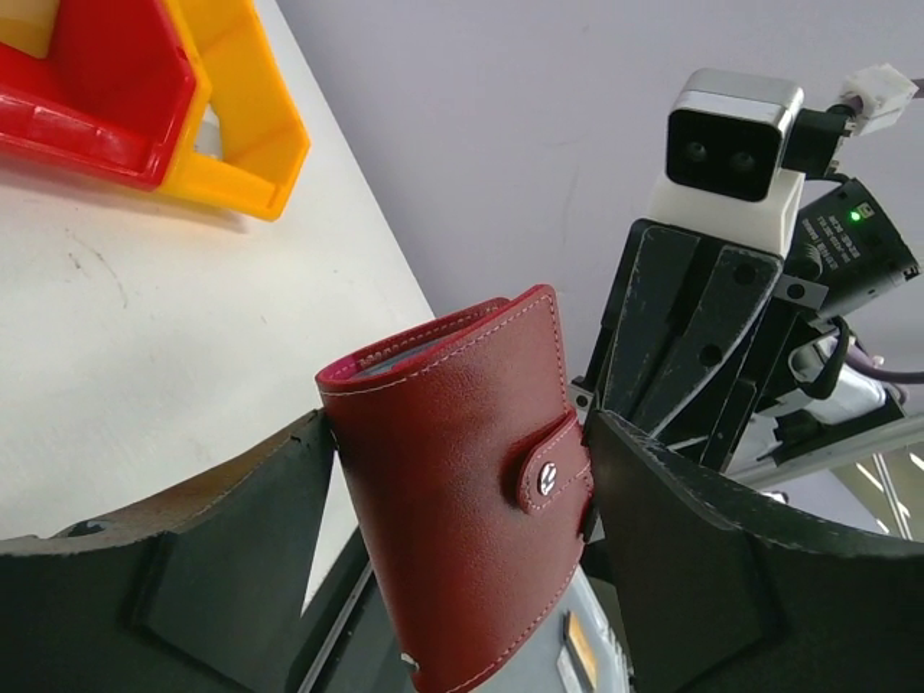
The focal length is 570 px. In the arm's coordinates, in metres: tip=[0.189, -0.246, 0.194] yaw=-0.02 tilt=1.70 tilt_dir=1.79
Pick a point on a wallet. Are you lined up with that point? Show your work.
Wallet: at (454, 419)
Going straight down, the gripper lands at: (459, 420)
Error right in the image ≈ -0.005 m
Error up in the image ≈ -0.006 m
Image right, in the arm's axes = (cos(yaw), sin(yaw)) = (cos(-0.02), sin(-0.02)) = (1.000, -0.020)
Image up, in the arm's axes = (-sin(yaw), cos(yaw)) = (0.020, 1.000)
Move = error right · image right + error up · image up = -0.005 · (1.000, -0.020) + (-0.006) · (0.020, 1.000) = (-0.005, -0.006) m
Goal = tip + move = (0.189, -0.246) + (-0.005, -0.006) = (0.184, -0.252) m
Distance to move = √((-0.005)² + (-0.006)²) = 0.008 m
Lined up (within 0.02 m)? 0.008 < 0.02, so yes
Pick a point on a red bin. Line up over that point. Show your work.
Red bin: at (104, 104)
Going straight down, the gripper lands at: (459, 420)
Error right in the image ≈ -0.126 m
Error up in the image ≈ 0.228 m
Image right, in the arm's axes = (cos(yaw), sin(yaw)) = (cos(-0.02), sin(-0.02)) = (1.000, -0.020)
Image up, in the arm's axes = (-sin(yaw), cos(yaw)) = (0.020, 1.000)
Move = error right · image right + error up · image up = -0.126 · (1.000, -0.020) + 0.228 · (0.020, 1.000) = (-0.121, 0.231) m
Goal = tip + move = (0.189, -0.246) + (-0.121, 0.231) = (0.068, -0.015) m
Distance to move = √((-0.121)² + 0.231²) = 0.261 m
Lined up to begin with (within 0.02 m)? 0.261 ≥ 0.02, so no
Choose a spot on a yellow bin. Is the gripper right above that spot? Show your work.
Yellow bin: at (264, 137)
Going straight down, the gripper lands at: (459, 420)
Error right in the image ≈ -0.062 m
Error up in the image ≈ 0.331 m
Image right, in the arm's axes = (cos(yaw), sin(yaw)) = (cos(-0.02), sin(-0.02)) = (1.000, -0.020)
Image up, in the arm's axes = (-sin(yaw), cos(yaw)) = (0.020, 1.000)
Move = error right · image right + error up · image up = -0.062 · (1.000, -0.020) + 0.331 · (0.020, 1.000) = (-0.055, 0.332) m
Goal = tip + move = (0.189, -0.246) + (-0.055, 0.332) = (0.134, 0.086) m
Distance to move = √((-0.055)² + 0.332²) = 0.337 m
Lined up (within 0.02 m)? 0.337 ≥ 0.02, so no
